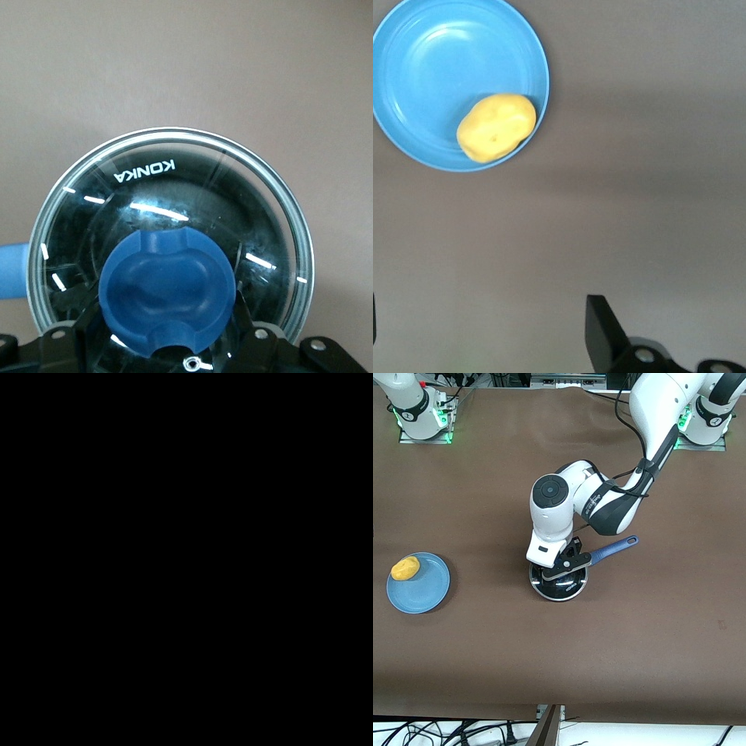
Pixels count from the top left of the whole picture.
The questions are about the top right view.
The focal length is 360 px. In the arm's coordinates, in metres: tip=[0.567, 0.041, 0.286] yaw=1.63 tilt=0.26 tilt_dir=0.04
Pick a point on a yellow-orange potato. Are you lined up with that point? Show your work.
Yellow-orange potato: at (496, 127)
Going straight down, the gripper lands at: (495, 146)
Gap right in the picture ≈ 0.001 m
Gap up in the picture ≈ 0.021 m
Picture right, in the arm's axes = (cos(yaw), sin(yaw)) = (cos(1.63), sin(1.63)) = (-0.059, 0.998)
Picture up, in the arm's axes = (-sin(yaw), cos(yaw)) = (-0.998, -0.059)
Move = gap right · picture right + gap up · picture up = 0.001 · (-0.059, 0.998) + 0.021 · (-0.998, -0.059) = (-0.021, 0.000) m
Goal = tip + move = (0.567, 0.041) + (-0.021, 0.000) = (0.546, 0.041) m
Length of the move = √((-0.021)² + 0.000²) = 0.021 m
Lined up (within 0.02 m)? 0.021 ≥ 0.02, so no
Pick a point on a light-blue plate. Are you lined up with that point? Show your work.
Light-blue plate: at (432, 69)
Going straight down, the gripper lands at: (495, 146)
Gap right in the picture ≈ -0.070 m
Gap up in the picture ≈ 0.077 m
Picture right, in the arm's axes = (cos(yaw), sin(yaw)) = (cos(1.63), sin(1.63)) = (-0.059, 0.998)
Picture up, in the arm's axes = (-sin(yaw), cos(yaw)) = (-0.998, -0.059)
Move = gap right · picture right + gap up · picture up = -0.070 · (-0.059, 0.998) + 0.077 · (-0.998, -0.059) = (-0.073, -0.074) m
Goal = tip + move = (0.567, 0.041) + (-0.073, -0.074) = (0.494, -0.033) m
Length of the move = √((-0.073)² + (-0.074)²) = 0.104 m
Lined up (within 0.02 m)? 0.104 ≥ 0.02, so no
